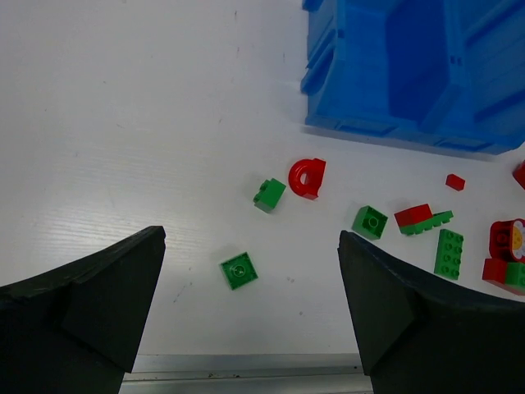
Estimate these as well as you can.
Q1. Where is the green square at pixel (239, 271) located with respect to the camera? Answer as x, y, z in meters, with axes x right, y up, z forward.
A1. (-0.025, -0.079, 0.356)

